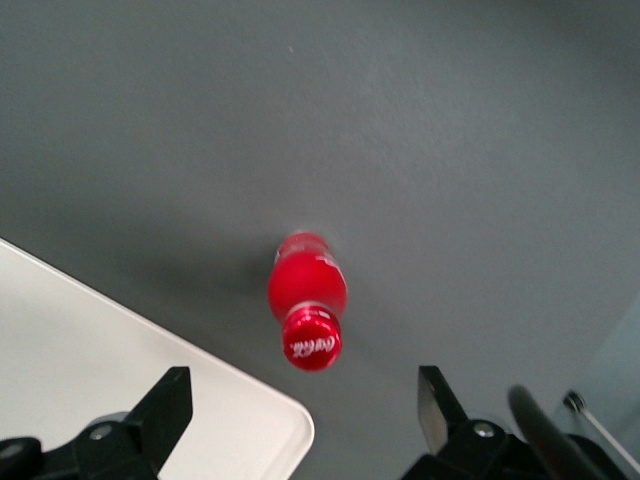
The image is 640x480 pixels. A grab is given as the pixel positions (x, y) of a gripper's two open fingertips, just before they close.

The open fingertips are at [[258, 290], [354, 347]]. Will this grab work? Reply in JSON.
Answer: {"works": true}

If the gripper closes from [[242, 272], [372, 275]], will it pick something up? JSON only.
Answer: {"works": false, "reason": "slips"}

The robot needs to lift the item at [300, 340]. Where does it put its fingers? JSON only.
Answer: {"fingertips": [[261, 327], [356, 313]]}

